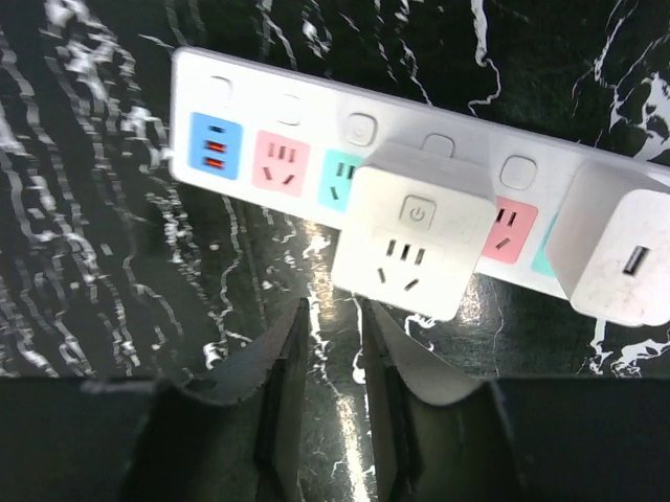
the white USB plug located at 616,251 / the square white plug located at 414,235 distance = 77 mm
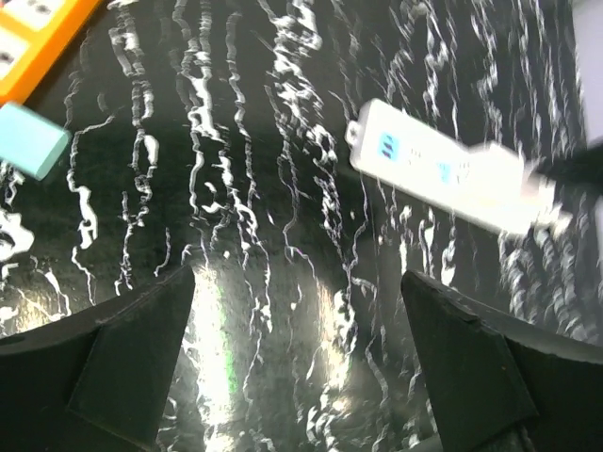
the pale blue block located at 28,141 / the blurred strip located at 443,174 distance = 425 mm
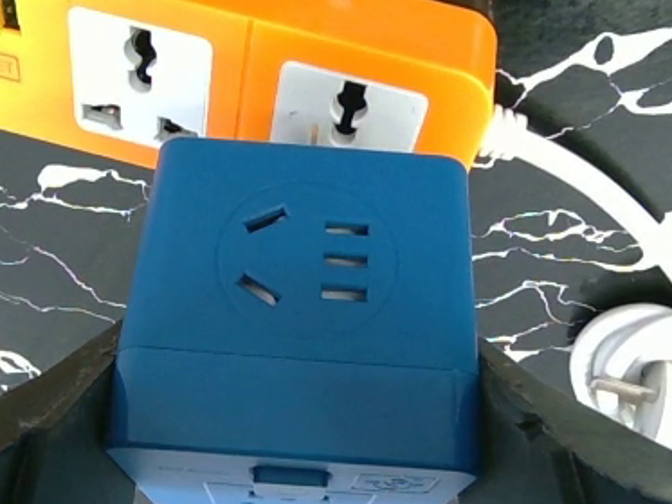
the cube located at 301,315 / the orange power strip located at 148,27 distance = 80 mm
